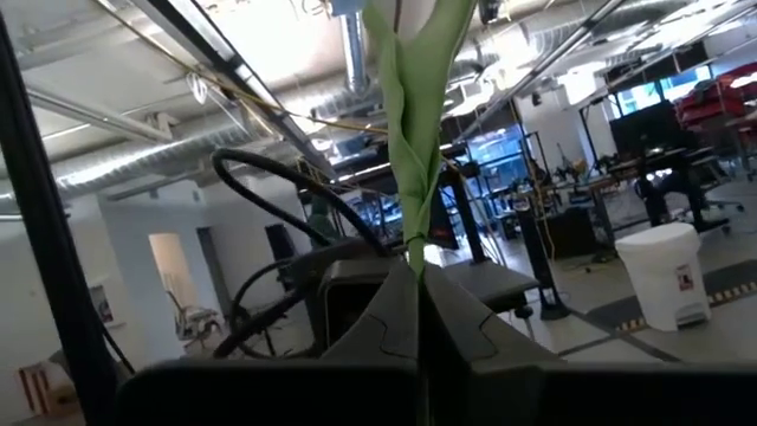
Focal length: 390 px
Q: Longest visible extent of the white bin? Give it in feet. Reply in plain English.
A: Somewhere around 2 ft.
